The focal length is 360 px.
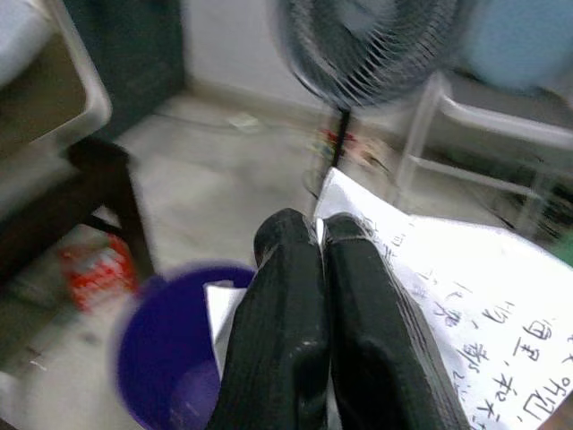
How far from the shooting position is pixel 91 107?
1.539 ft

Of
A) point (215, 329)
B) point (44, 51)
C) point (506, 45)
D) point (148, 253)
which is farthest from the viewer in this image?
point (506, 45)

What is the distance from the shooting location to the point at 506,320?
0.085 m

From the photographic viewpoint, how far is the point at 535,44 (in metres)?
0.975

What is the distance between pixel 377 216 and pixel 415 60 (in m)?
0.433

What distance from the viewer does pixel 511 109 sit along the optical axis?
94.1cm

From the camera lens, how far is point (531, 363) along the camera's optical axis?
8.2cm

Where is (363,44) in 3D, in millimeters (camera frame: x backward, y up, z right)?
(-471, 220, 101)

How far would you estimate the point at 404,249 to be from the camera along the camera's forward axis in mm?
93

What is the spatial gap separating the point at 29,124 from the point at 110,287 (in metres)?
0.539

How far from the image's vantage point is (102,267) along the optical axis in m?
0.825

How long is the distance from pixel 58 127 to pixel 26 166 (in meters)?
0.056

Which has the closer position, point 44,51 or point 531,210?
point 44,51

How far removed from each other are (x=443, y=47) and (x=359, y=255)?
18.11 inches

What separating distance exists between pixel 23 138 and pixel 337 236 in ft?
1.449

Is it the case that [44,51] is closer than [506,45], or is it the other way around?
[44,51]

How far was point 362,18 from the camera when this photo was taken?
454 mm

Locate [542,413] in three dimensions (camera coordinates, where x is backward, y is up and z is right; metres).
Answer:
(-0.082, -0.044, 0.057)

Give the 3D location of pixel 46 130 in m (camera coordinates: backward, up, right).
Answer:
(-0.417, 0.096, -0.271)

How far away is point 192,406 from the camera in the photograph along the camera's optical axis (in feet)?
2.328

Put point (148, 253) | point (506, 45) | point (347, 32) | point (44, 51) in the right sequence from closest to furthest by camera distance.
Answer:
point (44, 51)
point (347, 32)
point (148, 253)
point (506, 45)

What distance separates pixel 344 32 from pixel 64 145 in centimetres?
38.4
